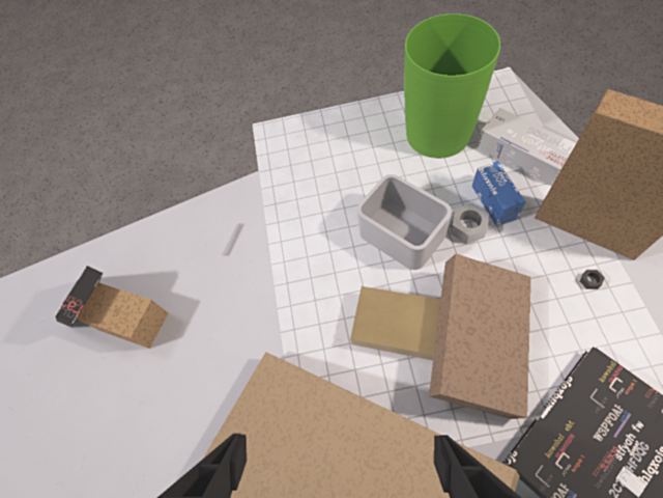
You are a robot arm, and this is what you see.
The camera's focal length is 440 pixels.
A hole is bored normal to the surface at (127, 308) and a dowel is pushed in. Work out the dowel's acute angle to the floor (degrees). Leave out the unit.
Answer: 90
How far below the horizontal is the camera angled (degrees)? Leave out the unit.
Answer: 62
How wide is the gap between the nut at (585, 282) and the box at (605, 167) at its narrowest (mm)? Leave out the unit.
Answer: 35
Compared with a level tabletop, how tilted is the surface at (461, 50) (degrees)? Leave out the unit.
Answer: 88
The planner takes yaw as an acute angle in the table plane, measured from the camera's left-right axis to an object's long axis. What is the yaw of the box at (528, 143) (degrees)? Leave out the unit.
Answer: 41
